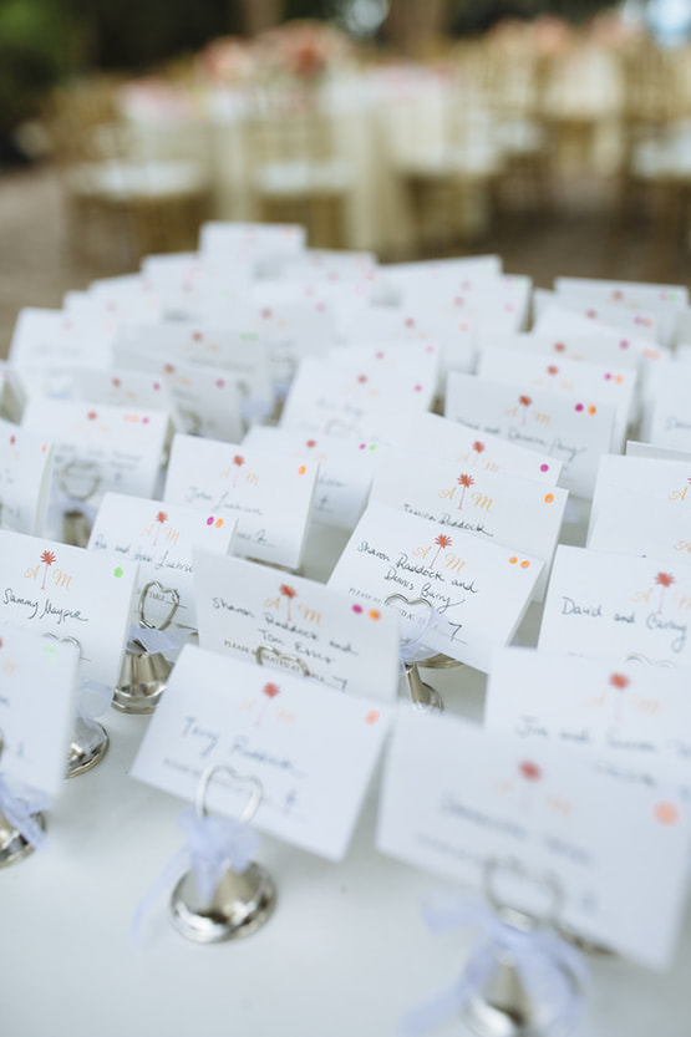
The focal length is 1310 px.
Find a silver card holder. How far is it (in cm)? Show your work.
Position in the image: (232, 888)
Endpoints: (216, 943), (239, 776)
Size in the image = √((239 − 216)² + (943 − 776)²) = 169 px
Physical size ≈ 6.3 cm
Distance = focal length × physical size / size in the image = 1310 × 6.3 / 169 = 48.8 cm
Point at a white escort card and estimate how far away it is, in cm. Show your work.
Position in the image: (265, 746)
Endpoints: (158, 706), (367, 783)
Size in the image = √((367 − 158)² + (783 − 706)²) = 223 px
Physical size ≈ 8.5 cm
Distance = focal length × physical size / size in the image = 1310 × 8.5 / 223 = 49.9 cm
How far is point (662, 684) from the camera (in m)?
0.483
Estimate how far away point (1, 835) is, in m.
0.524
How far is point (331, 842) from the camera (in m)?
0.477
